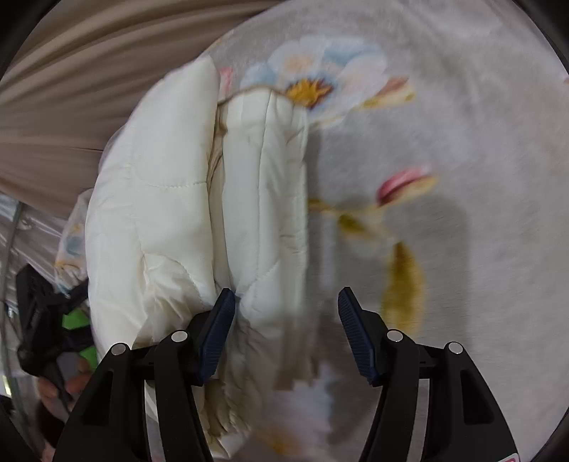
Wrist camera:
What's farther from the viewpoint: the surface at 334,380 or the surface at 191,238?
Answer:
The surface at 334,380
From where this photo was taken, how far away is the surface at 182,209? No need to be exact. Say it as you would aloud.
Answer:
Ten centimetres
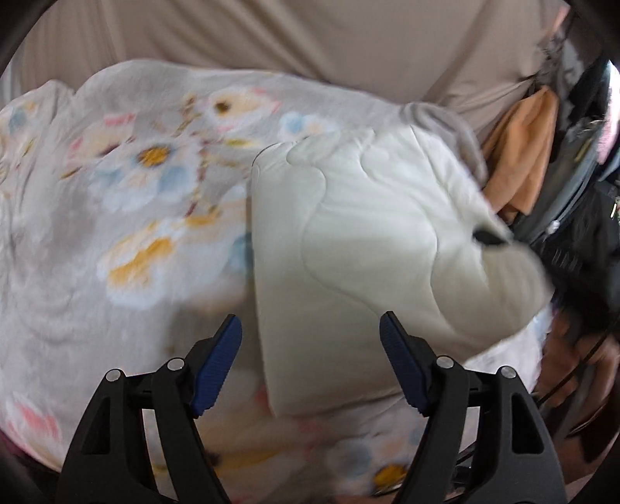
What's farther from the viewpoint: the surface at 165,209 or the surface at 445,100?
Answer:
The surface at 445,100
From where this photo was taken, how far away is the surface at 112,198? No need to be exact. Say it as you would aloud.
Answer:
Twenty-eight centimetres
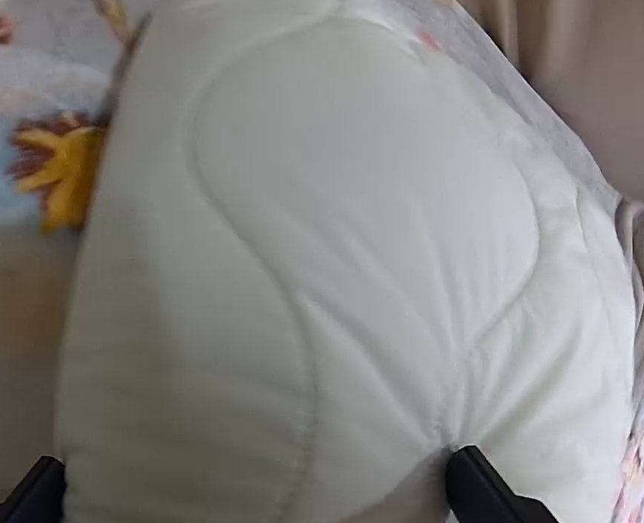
What's farther from the viewpoint: the surface at 211,73 or the surface at 493,52?
Answer:
The surface at 493,52
From where this photo was taken, how far away is the surface at 520,148? No need to be exact. Say it as you would aloud.
Answer:
Sixteen centimetres
